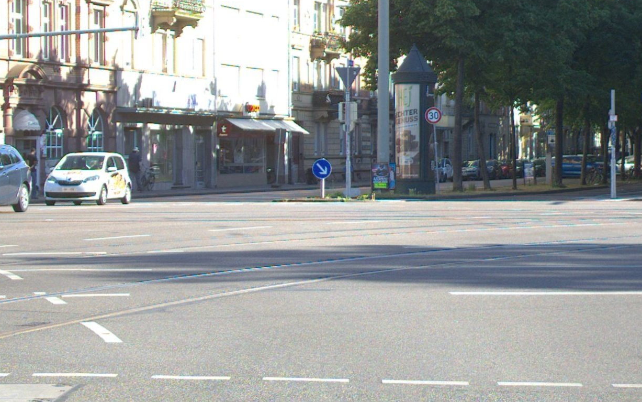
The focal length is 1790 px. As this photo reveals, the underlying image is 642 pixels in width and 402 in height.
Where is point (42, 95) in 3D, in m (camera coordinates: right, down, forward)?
(-10.68, -4.01, 69.24)

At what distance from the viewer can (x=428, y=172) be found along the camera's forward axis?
2557 inches

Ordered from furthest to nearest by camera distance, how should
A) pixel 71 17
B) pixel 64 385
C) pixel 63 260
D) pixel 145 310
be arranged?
pixel 71 17 → pixel 63 260 → pixel 145 310 → pixel 64 385

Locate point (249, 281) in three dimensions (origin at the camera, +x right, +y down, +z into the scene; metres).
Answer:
(-0.72, 0.81, 18.23)

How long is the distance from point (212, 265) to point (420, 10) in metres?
49.0

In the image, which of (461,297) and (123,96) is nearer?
(461,297)

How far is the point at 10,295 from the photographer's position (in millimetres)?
16654

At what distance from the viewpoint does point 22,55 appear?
6790 centimetres

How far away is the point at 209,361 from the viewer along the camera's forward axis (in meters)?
11.9

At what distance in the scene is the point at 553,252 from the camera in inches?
894

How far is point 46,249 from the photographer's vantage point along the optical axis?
2416 cm

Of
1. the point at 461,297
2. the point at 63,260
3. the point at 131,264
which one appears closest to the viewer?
the point at 461,297

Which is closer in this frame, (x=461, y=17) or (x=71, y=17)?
(x=461, y=17)

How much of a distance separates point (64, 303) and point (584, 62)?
60.6 m

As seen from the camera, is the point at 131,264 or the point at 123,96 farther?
the point at 123,96

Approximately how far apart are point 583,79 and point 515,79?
147 inches

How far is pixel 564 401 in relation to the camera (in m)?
10.3

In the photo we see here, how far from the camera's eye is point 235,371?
37.1ft

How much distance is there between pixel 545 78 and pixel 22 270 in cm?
6130

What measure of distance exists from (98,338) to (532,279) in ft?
22.3

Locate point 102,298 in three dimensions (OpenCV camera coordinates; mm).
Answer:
(-1970, 869, 16247)

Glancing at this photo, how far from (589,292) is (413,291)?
1.74 meters

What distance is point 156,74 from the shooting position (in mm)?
79028
